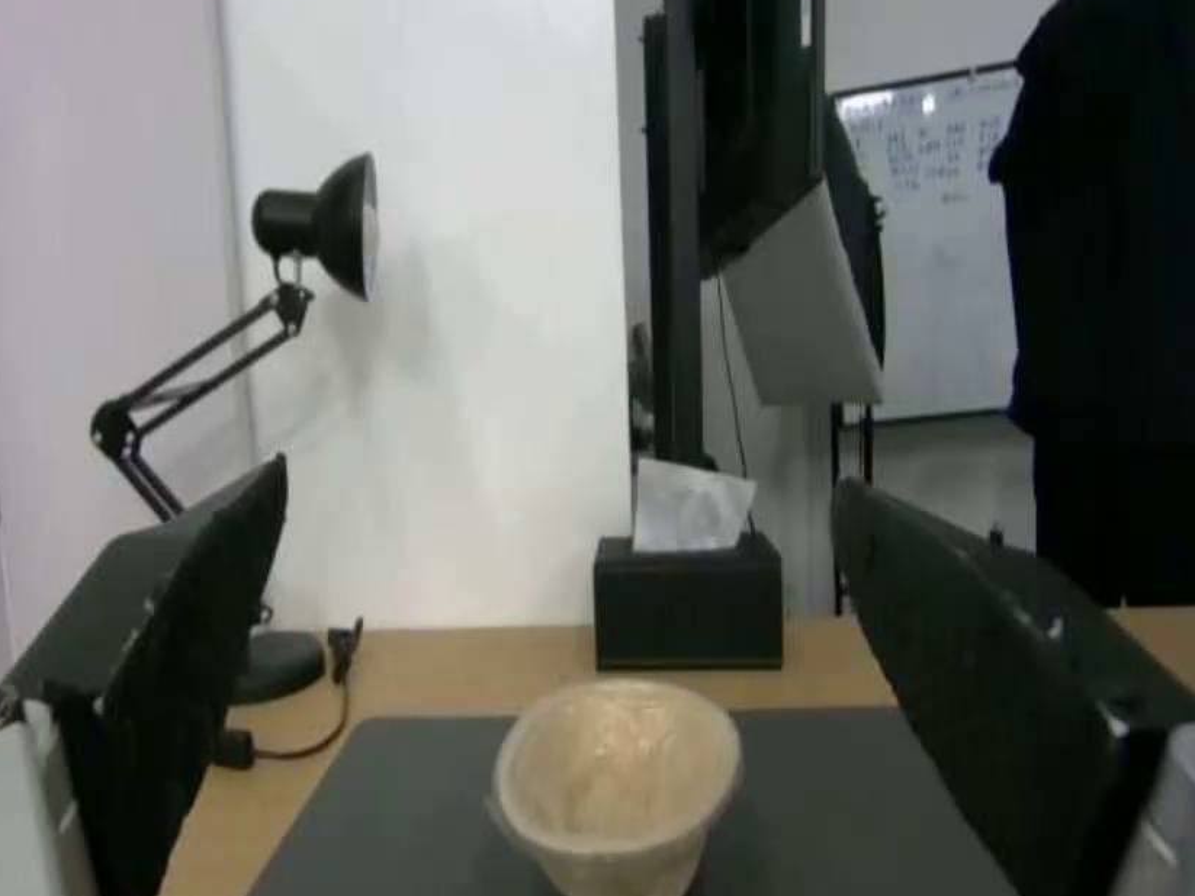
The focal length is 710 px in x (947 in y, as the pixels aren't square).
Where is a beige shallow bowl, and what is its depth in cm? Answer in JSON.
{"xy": [616, 773], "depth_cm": 52.1}
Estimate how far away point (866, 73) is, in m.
2.791
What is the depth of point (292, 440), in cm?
100.6
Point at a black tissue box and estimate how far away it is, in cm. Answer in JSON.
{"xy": [703, 610], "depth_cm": 76.5}
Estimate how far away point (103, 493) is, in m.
1.032
